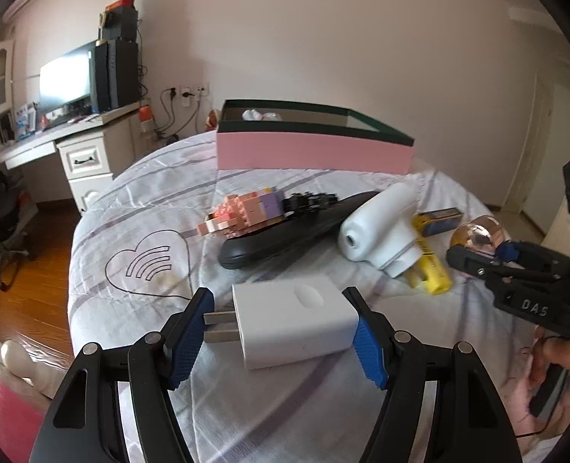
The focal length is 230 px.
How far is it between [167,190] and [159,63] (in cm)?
130.2

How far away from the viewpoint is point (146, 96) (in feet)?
3.34

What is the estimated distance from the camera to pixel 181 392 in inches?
3.04

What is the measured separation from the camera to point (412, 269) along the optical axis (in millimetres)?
145

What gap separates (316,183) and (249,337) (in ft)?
0.66

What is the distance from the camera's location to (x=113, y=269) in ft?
0.41

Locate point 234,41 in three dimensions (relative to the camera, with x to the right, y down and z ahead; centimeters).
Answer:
(-26.4, -104.7, 94.2)

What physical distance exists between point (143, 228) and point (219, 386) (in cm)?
13.4

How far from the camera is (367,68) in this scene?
112.3 cm

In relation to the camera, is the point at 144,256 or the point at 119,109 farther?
the point at 119,109

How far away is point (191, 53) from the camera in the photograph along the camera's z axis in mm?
932

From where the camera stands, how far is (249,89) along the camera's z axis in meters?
1.14

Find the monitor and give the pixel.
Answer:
(65,82)

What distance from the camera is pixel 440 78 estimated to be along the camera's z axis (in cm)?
116.0

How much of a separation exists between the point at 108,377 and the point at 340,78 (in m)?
1.52

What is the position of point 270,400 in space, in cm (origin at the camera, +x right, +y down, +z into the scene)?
(-0.5, 7.3, 8.1)

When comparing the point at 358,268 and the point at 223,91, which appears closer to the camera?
the point at 358,268

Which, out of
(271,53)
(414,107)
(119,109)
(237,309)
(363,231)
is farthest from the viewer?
(414,107)
